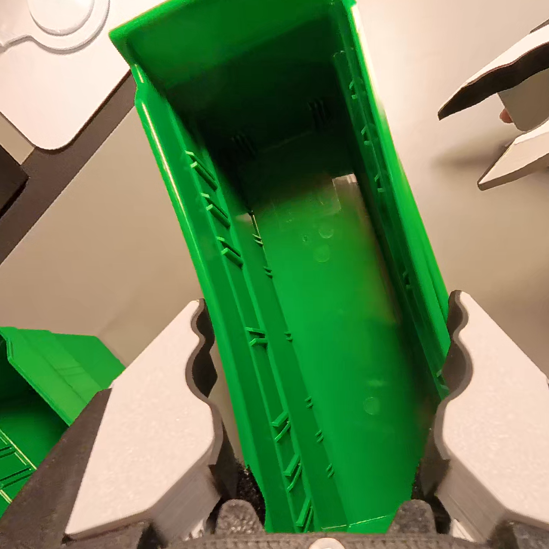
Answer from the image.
Query: dist pixel (159, 47) to pixel (159, 354) in millimetres? Tell me briefly.
Result: Measured in 3D, the distance from pixel (159, 47) to pixel (159, 354) is 153mm.
Query: Tell me which of pixel (159, 47) and pixel (18, 433) sits nearer to the lens. Tell me briefly.
Result: Depth-wise, of pixel (159, 47) and pixel (18, 433), the nearer is pixel (159, 47).
Query: So how far away from us is pixel (131, 154) in this picture in millimetres? Tell me briefly.
Result: The depth at pixel (131, 154) is 359mm.
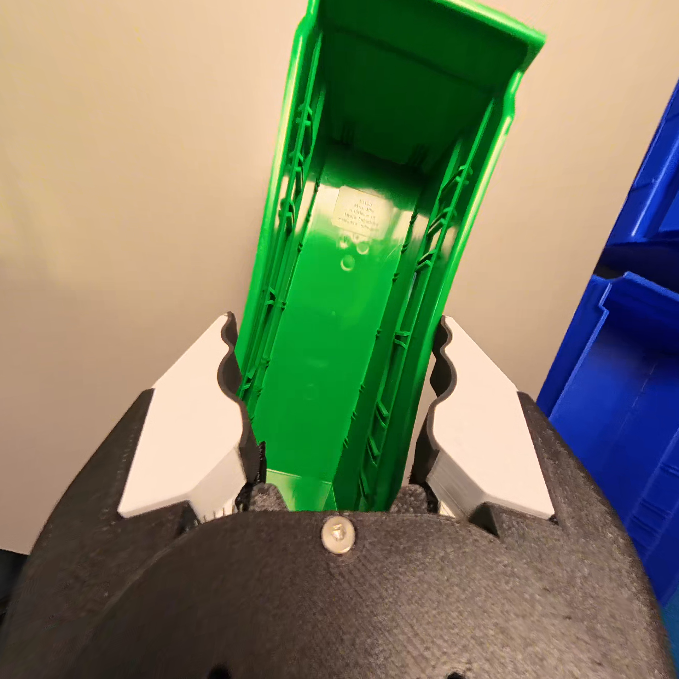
Query: dist pixel (528, 264) to pixel (312, 168) in millimetres? Tell me briefly.
Result: Measured in 3D, the distance from pixel (528, 264) to pixel (312, 168) is 197mm.
Query: Tell me which of pixel (631, 649) and pixel (528, 264) sits nearer to the lens. Tell me briefly.
Result: Depth-wise, of pixel (631, 649) and pixel (528, 264), the nearer is pixel (631, 649).
Query: So how far away from us is pixel (303, 249) in this picture in millimetres? Tell me briefly.
Result: The depth at pixel (303, 249) is 186mm.
